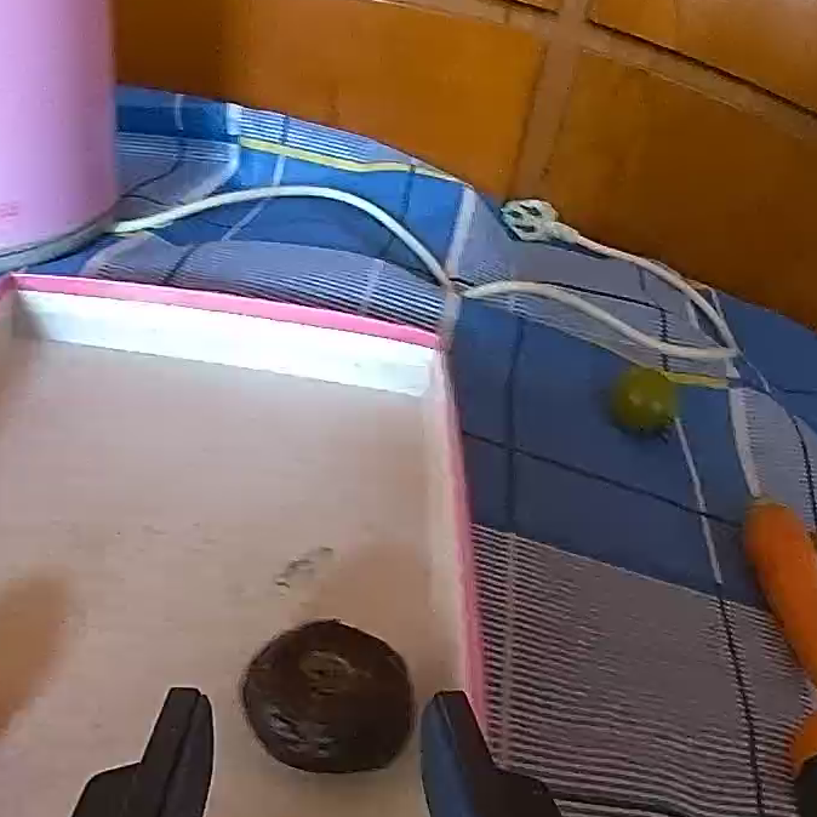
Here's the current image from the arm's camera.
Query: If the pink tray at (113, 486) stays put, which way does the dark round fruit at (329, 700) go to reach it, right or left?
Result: Left.
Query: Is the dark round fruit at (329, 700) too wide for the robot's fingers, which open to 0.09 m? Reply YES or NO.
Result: NO.
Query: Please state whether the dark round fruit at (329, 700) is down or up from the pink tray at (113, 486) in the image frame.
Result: Down.
